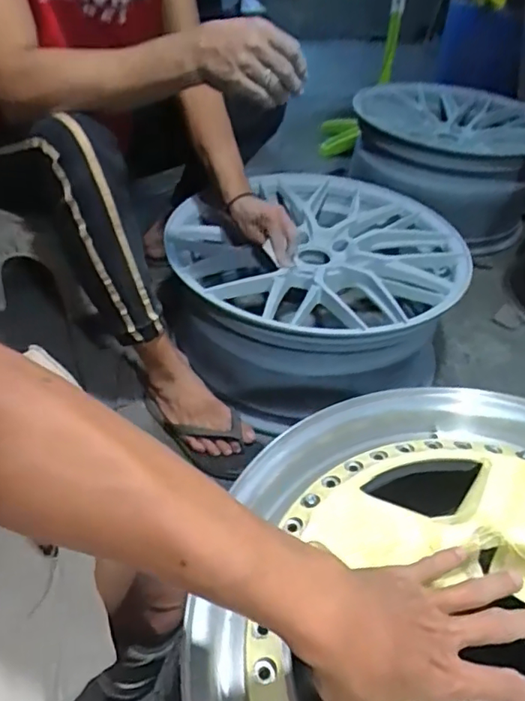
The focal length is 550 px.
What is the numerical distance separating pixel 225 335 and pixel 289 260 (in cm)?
17.1

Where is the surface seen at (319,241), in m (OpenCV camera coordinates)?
(0.112, -0.213, 1.065)

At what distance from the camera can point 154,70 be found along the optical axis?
66.5cm

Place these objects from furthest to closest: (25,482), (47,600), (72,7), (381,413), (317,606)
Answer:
(72,7)
(381,413)
(47,600)
(317,606)
(25,482)

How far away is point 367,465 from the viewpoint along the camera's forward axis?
499 millimetres

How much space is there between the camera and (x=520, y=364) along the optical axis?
116.4 centimetres

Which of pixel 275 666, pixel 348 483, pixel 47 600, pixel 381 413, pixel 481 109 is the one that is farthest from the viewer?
pixel 481 109

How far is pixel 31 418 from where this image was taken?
0.792 ft

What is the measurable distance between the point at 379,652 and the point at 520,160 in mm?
1329

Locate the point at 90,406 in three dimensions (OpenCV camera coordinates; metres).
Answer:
(-0.083, 0.027, 0.263)

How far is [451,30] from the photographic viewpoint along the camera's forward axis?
69.18 inches

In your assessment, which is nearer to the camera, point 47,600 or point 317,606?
point 317,606

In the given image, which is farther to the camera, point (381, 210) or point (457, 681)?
point (381, 210)

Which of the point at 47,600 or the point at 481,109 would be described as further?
the point at 481,109

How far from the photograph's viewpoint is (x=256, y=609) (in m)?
0.26

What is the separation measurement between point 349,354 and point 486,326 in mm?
531

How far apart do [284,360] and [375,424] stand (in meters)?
0.36

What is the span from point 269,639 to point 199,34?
59.8 centimetres

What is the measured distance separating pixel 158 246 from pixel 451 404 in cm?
96.2

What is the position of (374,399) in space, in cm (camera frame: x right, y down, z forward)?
(10.9, 4.8, 53.2)

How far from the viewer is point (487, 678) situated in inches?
12.75

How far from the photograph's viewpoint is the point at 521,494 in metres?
0.48

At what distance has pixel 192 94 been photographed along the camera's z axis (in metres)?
0.81
